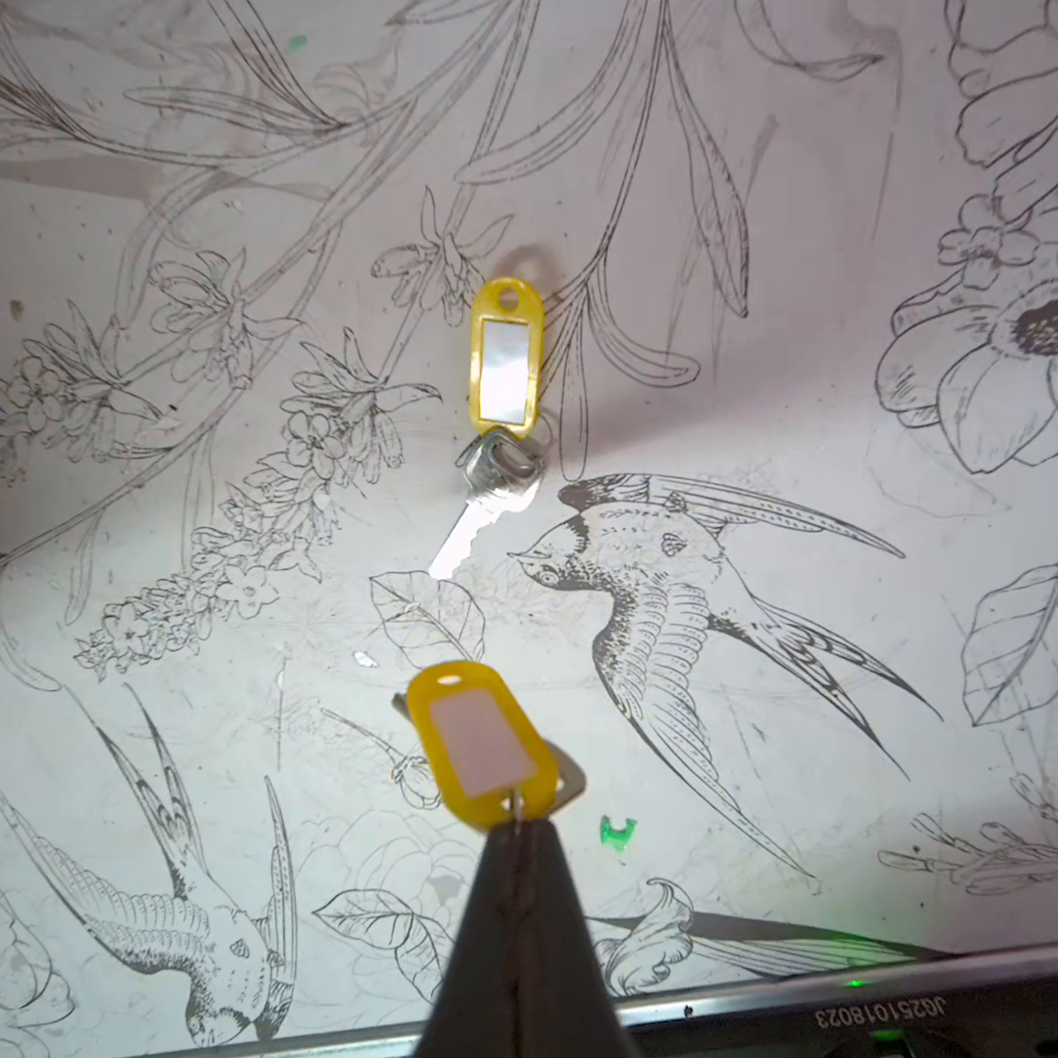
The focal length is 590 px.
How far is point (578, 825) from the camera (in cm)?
21.9
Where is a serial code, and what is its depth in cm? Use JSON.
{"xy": [877, 1018], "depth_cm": 21.4}
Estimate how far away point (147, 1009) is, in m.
0.26
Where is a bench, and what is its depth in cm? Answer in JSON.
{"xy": [877, 642], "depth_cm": 19.6}
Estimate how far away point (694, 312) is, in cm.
18.2
